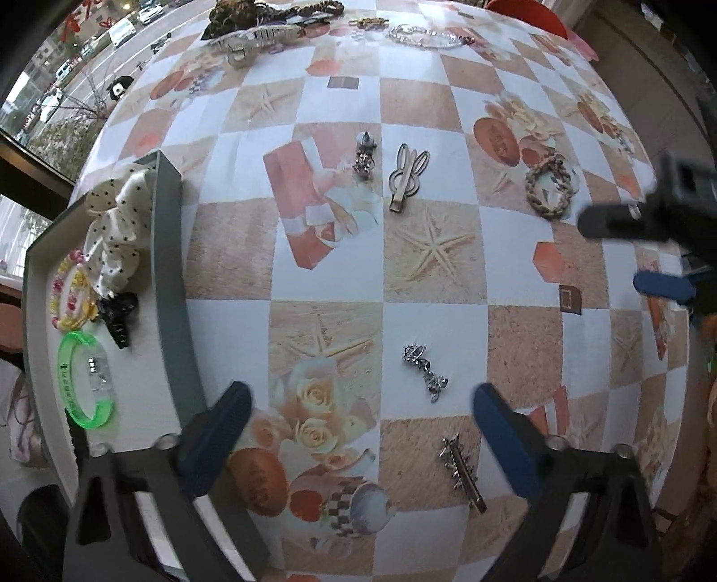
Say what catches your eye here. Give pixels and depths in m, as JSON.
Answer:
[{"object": "checkered tablecloth", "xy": [417, 117], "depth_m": 0.174}, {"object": "small sparkly silver crystal charm", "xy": [425, 373], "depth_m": 0.150}, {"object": "grey-walled tray", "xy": [173, 251], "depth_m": 0.142}]

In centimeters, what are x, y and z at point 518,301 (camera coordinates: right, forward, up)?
(10.0, 15.7, 0.3)

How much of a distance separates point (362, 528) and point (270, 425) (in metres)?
0.092

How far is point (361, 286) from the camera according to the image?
156 millimetres

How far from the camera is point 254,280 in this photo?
0.506 ft

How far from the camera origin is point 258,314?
0.152 metres

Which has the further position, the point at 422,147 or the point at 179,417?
the point at 422,147

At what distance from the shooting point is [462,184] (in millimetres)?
167

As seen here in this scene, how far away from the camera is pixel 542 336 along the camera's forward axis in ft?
0.508

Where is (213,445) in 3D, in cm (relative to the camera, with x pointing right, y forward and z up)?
(-4.7, 7.0, -4.4)

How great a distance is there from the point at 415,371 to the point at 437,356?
0.015 m

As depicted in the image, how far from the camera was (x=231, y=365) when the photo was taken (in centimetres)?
14.7

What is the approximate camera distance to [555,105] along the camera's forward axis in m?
0.188

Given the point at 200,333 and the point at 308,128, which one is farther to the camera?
the point at 308,128

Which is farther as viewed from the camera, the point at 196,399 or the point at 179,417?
the point at 196,399

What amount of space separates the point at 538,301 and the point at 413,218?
100 millimetres

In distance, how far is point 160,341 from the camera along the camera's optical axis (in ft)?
0.368

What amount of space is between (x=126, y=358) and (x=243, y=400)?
12.7cm
